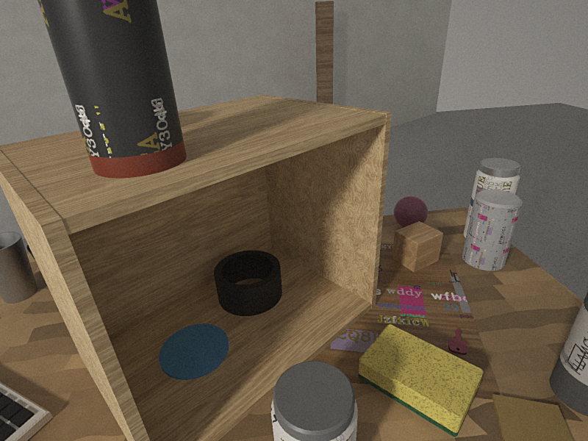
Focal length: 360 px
<question>Between the sponge at pixel (421, 378) and the can at pixel (491, 229), which is further from where the shot was taken? Reply in plain English.</question>
<answer>Depth comparison of the can at pixel (491, 229) and the sponge at pixel (421, 378): the farther is the can.</answer>
<question>What's nearer the camera in this picture, the coaster at pixel (193, 351) or the cup at pixel (15, 270)? Reply in plain English.</question>
<answer>Of the coaster at pixel (193, 351) and the cup at pixel (15, 270), the shallower in depth is the coaster.</answer>
<question>Where along the depth axis is pixel (167, 0), counting from the camera? Use cm. Reply in plain English.</question>
<answer>From the viewpoint of this photo, pixel (167, 0) is 241.8 centimetres away.</answer>
<question>Compare the depth of pixel (280, 235) and pixel (147, 239); which is closer to the camera? Reply in plain English.</question>
<answer>Looking at pixel (280, 235) and pixel (147, 239), what sits nearer the lens is pixel (147, 239).</answer>
<question>Depth reading at pixel (168, 37)? Use cm. Reply in plain English.</question>
<answer>Pixel (168, 37) has a depth from the camera of 250.3 centimetres.</answer>
<question>The sponge at pixel (421, 378) is how far from the cup at pixel (15, 270)? Use cm. Reply in plain English.</question>
<answer>The real-world distance between the cup at pixel (15, 270) and the sponge at pixel (421, 378) is approximately 59.6 centimetres.</answer>
<question>What depth does the camera see pixel (403, 357) at? Use cm. Reply in plain English.</question>
<answer>The image puts pixel (403, 357) at a depth of 40.9 centimetres.</answer>
